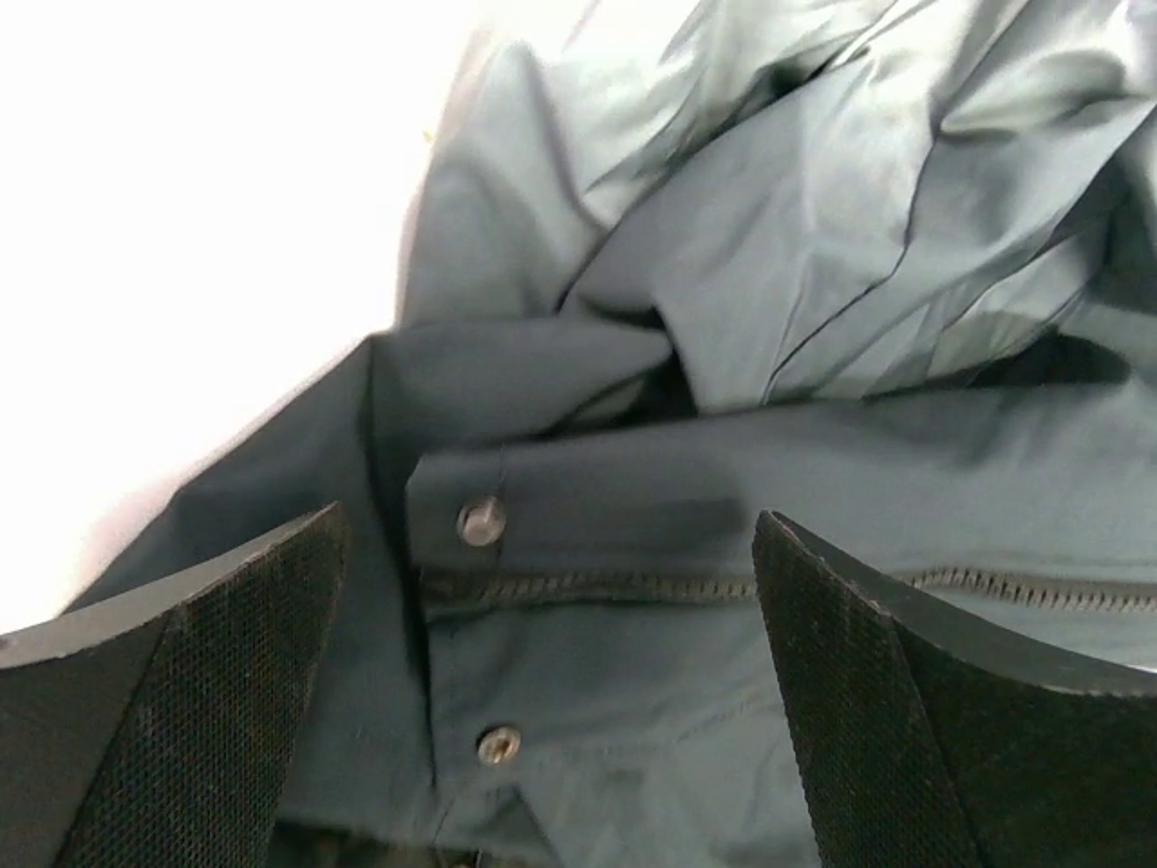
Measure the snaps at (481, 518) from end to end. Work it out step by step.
True span ~ 1.0 cm
Edge pixels: (481, 500), (481, 547)
Span in pixels = 547 - 500 = 47 px
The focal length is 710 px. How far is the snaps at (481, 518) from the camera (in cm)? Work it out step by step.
Distance = focal length * true span / span in pixels = 710 * 1.0 / 47 = 15.1 cm
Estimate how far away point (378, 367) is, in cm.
16.8
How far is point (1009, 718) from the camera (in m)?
0.062
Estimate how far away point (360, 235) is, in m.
0.184
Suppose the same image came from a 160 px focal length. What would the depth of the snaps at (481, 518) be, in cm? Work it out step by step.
Distance = focal length * true span / span in pixels = 160 * 1.0 / 47 = 3.4 cm
